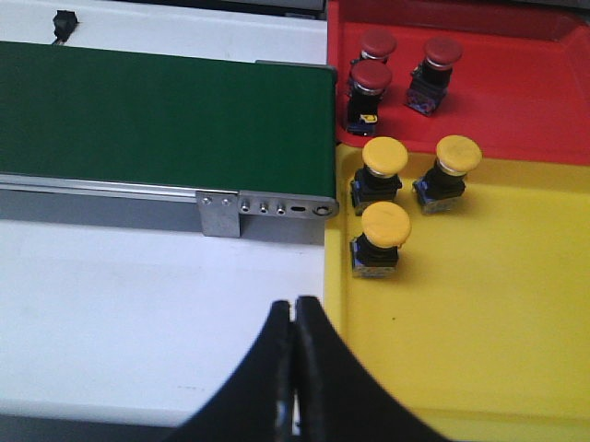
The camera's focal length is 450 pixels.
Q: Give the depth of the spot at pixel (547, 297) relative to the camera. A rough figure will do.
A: Around 39 centimeters.
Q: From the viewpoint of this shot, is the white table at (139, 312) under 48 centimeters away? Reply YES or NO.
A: YES
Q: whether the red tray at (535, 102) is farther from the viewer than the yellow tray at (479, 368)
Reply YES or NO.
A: YES
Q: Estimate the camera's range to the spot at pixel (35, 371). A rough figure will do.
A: Depth: 34 centimeters.
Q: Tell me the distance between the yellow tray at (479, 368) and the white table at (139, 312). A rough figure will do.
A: Looks like 27 centimeters.
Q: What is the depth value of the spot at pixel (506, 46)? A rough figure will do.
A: About 58 centimeters from the camera.
